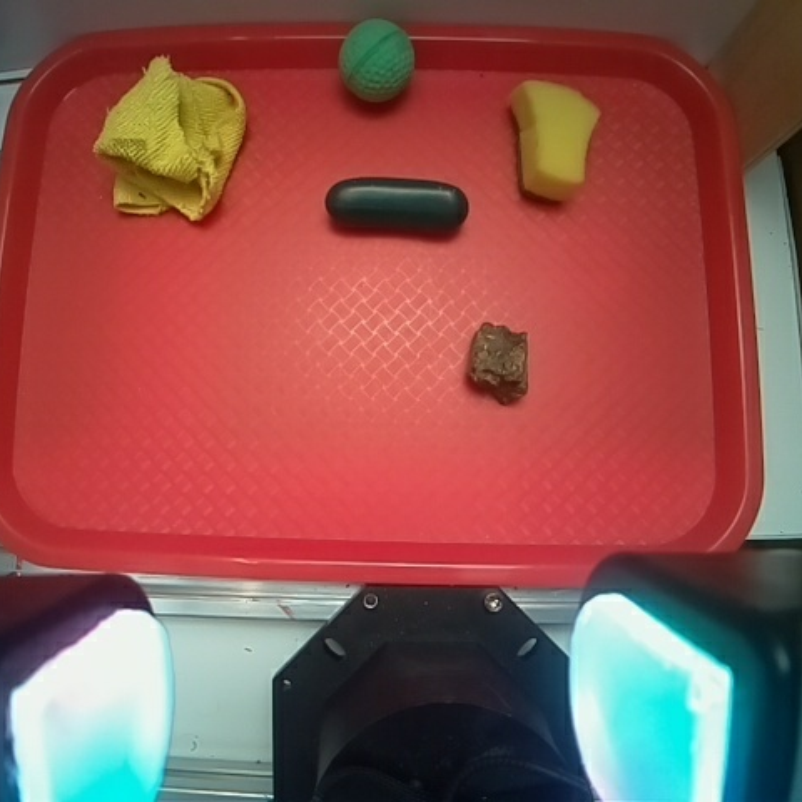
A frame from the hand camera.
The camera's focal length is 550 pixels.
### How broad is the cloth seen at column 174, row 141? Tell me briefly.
Looks like 66 mm.

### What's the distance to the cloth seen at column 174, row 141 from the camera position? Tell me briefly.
271 mm from the camera.

